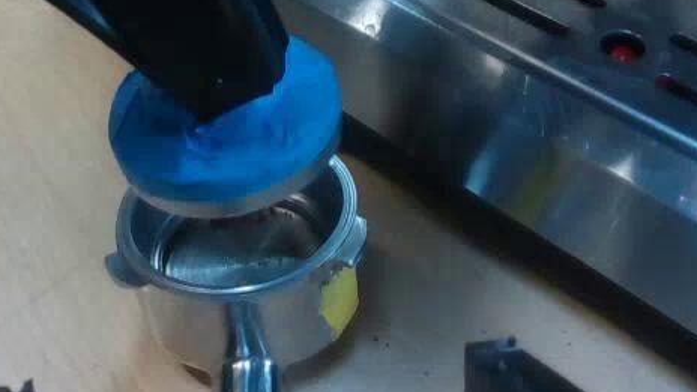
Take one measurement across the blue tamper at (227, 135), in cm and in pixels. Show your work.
Physical span ~ 4.8 cm
Opposite edges: (116, 159), (341, 111)
Span in the image = sqrt((341 - 116)**2 + (159 - 111)**2) = 230 px
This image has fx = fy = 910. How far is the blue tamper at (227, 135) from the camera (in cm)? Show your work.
Depth = focal length * physical span / span in the image = 910 * 4.8 / 230 = 19.0 cm
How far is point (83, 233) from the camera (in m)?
0.277
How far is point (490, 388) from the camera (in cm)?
10.7
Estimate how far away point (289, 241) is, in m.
0.241
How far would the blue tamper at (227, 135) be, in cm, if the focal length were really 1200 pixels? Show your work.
Depth = focal length * physical span / span in the image = 1200 * 4.8 / 230 = 25.0 cm
